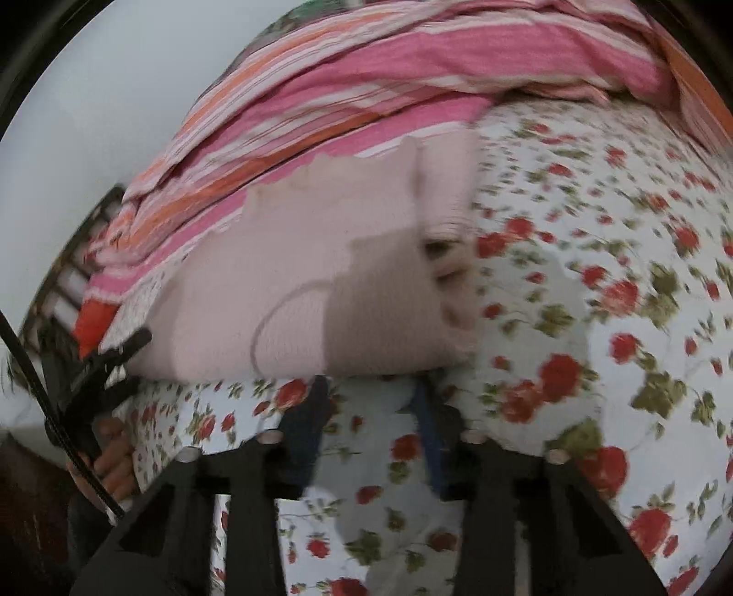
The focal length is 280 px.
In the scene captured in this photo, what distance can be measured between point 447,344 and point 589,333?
0.061 metres

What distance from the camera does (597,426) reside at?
6.9 cm

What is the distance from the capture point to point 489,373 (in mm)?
103

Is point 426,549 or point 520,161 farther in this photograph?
point 520,161

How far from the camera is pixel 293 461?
0.238ft

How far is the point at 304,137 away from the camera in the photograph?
339 mm

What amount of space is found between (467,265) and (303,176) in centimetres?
26.2

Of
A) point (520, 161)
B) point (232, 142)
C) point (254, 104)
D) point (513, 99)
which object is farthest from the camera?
point (232, 142)

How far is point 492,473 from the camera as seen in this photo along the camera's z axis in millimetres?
60

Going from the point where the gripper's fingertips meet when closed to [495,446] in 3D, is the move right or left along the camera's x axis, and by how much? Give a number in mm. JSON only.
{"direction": "right", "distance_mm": 35}

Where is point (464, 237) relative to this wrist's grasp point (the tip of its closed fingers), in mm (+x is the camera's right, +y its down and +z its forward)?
(47, -76, 11)

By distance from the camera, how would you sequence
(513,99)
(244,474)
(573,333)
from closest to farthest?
(244,474)
(573,333)
(513,99)

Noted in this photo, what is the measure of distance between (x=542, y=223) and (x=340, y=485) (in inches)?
6.65

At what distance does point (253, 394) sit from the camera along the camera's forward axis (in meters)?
0.154

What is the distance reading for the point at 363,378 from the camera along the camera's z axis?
0.129 meters

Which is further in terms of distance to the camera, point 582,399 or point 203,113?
point 203,113

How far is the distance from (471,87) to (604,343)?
12.61 inches

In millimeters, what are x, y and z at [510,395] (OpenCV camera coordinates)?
(51, 31, 93)

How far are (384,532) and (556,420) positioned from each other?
2.94 inches

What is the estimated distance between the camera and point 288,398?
0.141m

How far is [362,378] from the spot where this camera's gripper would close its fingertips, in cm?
0.8

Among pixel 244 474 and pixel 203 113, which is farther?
pixel 203 113

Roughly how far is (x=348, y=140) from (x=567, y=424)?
376 millimetres

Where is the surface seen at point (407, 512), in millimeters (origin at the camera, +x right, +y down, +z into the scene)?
(13, 73, 83)

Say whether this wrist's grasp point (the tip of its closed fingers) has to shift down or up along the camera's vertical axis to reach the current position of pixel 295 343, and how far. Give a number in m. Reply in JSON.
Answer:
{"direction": "up", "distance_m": 0.022}

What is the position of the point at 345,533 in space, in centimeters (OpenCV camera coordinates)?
(-1.1, 8.8, 8.7)

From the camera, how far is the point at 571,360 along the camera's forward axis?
0.088 m
